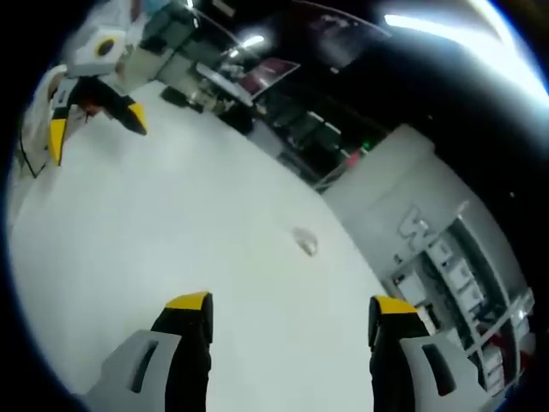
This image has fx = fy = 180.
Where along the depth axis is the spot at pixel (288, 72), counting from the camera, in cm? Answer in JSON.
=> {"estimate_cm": 52.7}
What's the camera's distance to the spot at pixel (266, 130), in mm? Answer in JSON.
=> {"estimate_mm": 2435}
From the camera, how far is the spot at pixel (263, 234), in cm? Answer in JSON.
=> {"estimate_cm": 32.7}
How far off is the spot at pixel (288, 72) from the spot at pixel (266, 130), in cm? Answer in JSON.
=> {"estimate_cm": 205.0}
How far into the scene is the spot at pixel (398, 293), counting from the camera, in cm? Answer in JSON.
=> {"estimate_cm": 167.2}
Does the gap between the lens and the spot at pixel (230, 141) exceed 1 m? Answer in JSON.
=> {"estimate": false}
